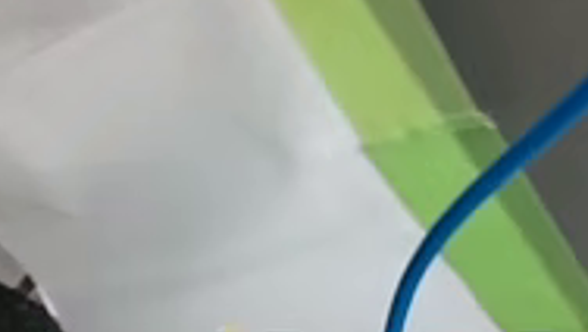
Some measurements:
Question: What is the depth value of pixel (520, 120)? Roughly is fine. Say it as you would aloud.
Answer: Twenty-five centimetres

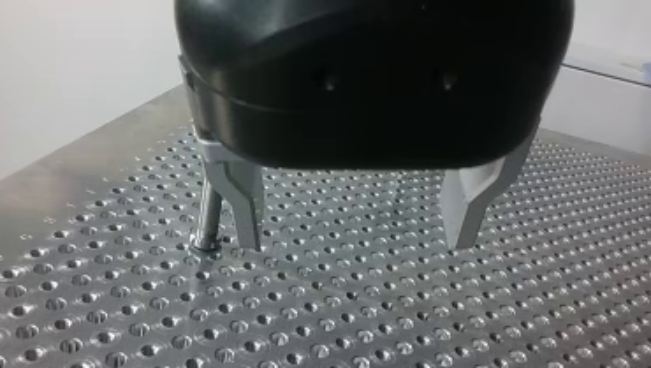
Question: What is the depth value of pixel (516, 205)? Roughly is fine. Say it as you would aloud.
Answer: Forty-six centimetres

